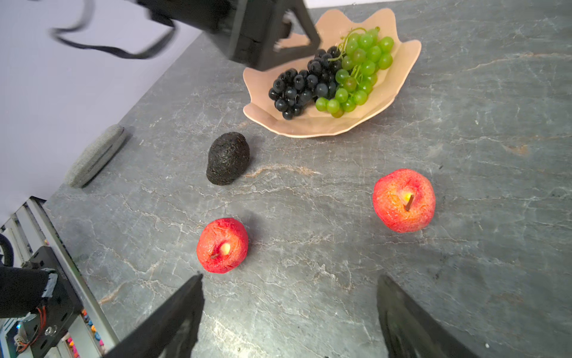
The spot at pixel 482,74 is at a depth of 27.5 cm.
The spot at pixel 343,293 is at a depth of 20.8 cm.
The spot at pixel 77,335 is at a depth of 28.5 cm.
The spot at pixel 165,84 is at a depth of 57.6 cm.
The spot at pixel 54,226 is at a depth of 42.5 cm.
